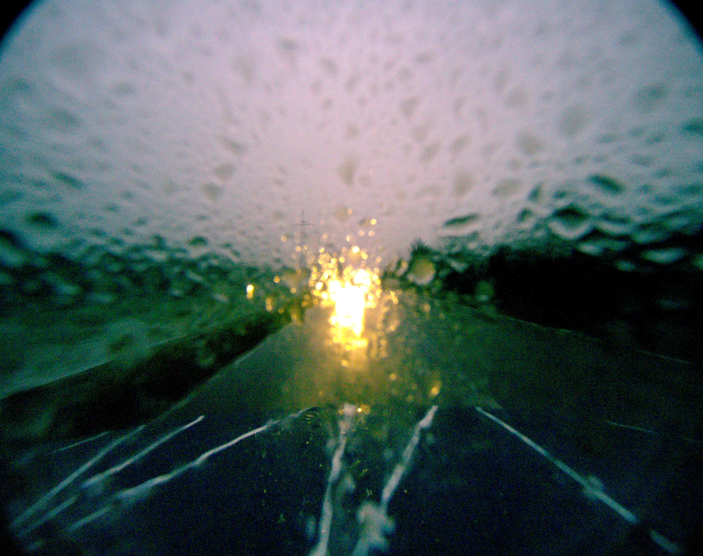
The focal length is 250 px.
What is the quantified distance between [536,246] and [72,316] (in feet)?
186

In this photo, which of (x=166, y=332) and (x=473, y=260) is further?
(x=473, y=260)

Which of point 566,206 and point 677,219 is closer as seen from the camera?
point 677,219

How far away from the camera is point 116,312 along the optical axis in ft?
127

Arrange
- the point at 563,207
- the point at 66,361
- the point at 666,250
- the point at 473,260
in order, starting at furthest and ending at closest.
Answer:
the point at 473,260 > the point at 66,361 > the point at 563,207 > the point at 666,250

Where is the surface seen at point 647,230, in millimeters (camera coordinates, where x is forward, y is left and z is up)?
(9267, -10973, 1740)

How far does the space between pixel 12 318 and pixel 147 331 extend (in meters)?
37.1

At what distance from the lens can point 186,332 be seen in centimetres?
2191

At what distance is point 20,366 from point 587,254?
98.8 feet

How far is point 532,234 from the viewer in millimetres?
17187

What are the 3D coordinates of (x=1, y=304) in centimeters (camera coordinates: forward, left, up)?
(5802, 8144, -621)

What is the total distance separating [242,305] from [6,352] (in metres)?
27.2

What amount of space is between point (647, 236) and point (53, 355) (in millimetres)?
31575

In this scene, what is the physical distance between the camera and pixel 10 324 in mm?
30841

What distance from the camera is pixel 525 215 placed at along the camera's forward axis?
16314mm

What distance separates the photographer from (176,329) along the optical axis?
23344 mm

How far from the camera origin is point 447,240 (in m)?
30.9

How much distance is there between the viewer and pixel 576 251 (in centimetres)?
1340

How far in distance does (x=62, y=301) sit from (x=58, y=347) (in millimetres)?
76697

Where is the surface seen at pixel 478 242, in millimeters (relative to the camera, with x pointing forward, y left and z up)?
(29953, -15295, 4223)

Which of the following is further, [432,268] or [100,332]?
[432,268]

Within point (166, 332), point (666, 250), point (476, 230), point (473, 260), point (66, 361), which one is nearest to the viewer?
point (666, 250)

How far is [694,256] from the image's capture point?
8.38 m
